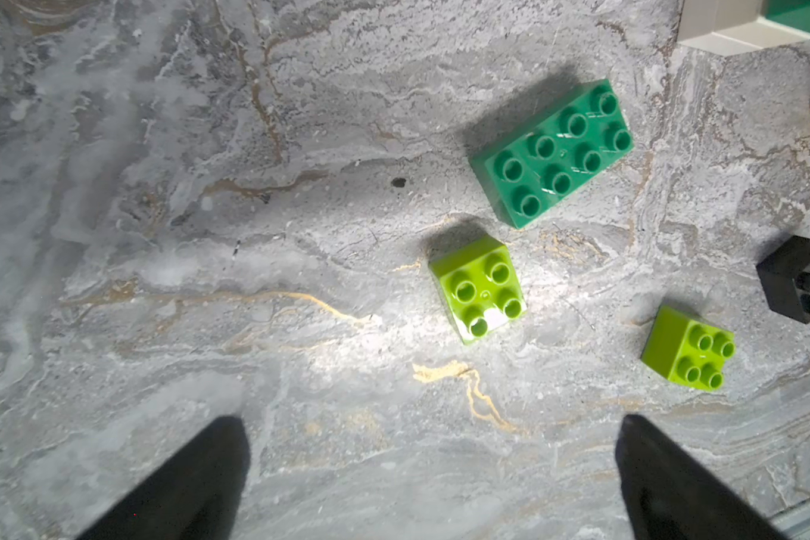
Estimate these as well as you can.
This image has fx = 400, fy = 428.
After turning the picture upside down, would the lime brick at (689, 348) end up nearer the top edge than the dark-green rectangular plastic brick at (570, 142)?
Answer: yes
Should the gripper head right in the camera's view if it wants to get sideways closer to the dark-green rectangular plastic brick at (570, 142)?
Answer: yes
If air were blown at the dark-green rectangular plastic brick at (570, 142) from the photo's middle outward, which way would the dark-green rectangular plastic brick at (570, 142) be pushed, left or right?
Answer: right
